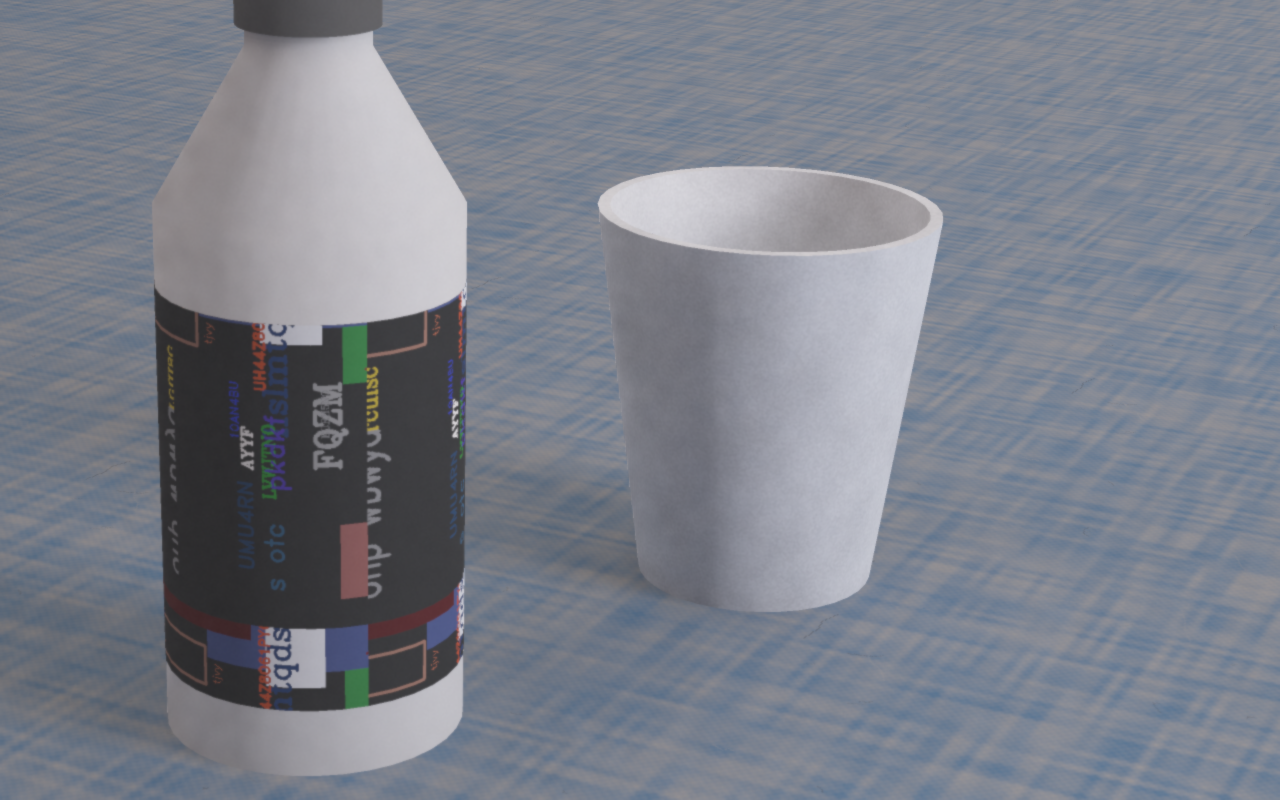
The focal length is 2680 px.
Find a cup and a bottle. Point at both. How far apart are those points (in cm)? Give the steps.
Cup: at (763, 373), depth ~ 62.2 cm
Bottle: at (311, 408), depth ~ 53.6 cm
Difference in the image plane ~ 9.5 cm
Depth difference = 62.2 - 53.6 = 8.6 cm
Straight-line distance = sqrt(difference in the image plane**2 + depth difference**2) = sqrt(9.5**2 + 8.6**2) = 12.8 cm
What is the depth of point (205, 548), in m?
0.552
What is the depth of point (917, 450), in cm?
76.4
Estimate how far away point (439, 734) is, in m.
0.578
